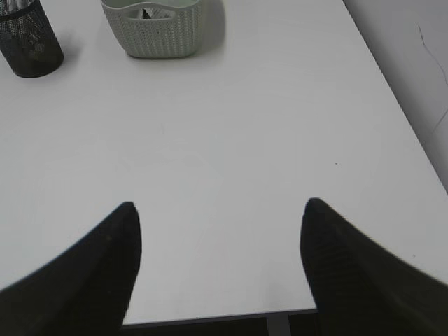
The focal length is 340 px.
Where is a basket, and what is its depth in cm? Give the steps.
Pixel: (157, 28)
Edge pixels: (112, 29), (201, 29)
Span in the image = 201 - 112 = 89 px
Physical span ~ 12.7 cm
Depth = focal length * physical span / span in the image = 340 * 12.7 / 89 = 48.5 cm
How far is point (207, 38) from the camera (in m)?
0.56
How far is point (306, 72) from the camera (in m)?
0.50
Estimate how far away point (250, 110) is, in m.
0.46
